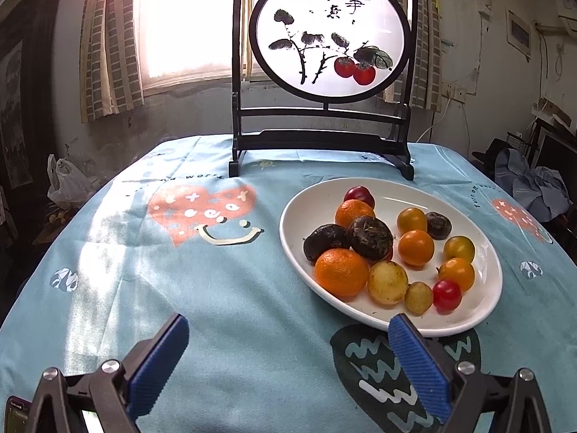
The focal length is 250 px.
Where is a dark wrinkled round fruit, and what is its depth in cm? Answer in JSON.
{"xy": [329, 236], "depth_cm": 21.3}
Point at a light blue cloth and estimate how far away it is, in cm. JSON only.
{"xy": [268, 417], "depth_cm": 13.6}
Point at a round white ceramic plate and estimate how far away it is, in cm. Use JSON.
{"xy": [311, 209], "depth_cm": 29.8}
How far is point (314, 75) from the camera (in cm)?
39.1
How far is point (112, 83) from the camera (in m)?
0.689
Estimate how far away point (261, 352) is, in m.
0.176
